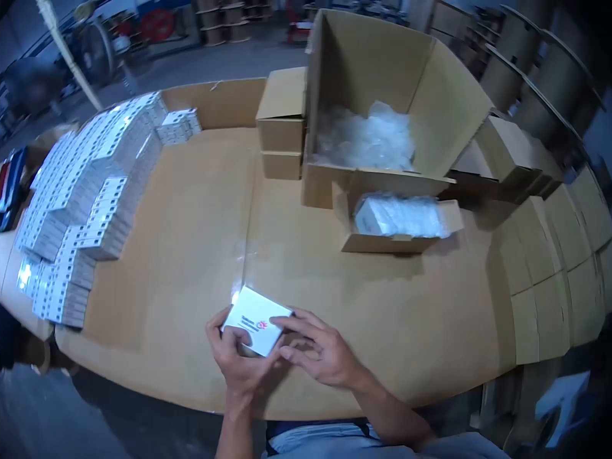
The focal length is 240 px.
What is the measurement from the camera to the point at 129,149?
1.514 ft

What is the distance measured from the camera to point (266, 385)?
1.256 feet

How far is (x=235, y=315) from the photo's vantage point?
0.342 meters

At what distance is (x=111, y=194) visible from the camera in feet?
1.470

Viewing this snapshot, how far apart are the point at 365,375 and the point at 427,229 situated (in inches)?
12.10

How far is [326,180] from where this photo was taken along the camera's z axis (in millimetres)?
489

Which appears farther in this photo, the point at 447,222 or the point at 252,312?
the point at 447,222

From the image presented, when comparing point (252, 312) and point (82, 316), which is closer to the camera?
point (252, 312)

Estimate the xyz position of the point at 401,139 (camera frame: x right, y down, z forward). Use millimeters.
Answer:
(289, -263, 624)

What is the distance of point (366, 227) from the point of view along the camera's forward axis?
0.498 metres

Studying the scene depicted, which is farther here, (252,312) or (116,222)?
(116,222)

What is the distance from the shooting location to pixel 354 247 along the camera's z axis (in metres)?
0.510

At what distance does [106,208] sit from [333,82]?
0.665 metres

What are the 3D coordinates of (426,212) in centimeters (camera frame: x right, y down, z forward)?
(26.0, -3.5, 46.0)

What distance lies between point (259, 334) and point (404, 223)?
338 mm

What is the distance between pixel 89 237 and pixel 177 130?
411mm

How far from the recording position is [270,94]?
1.452 ft

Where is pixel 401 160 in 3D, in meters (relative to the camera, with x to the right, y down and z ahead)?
(0.245, -0.171, 0.542)

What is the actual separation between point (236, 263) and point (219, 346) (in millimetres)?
229

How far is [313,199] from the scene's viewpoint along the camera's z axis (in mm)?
502

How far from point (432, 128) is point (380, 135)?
0.190m
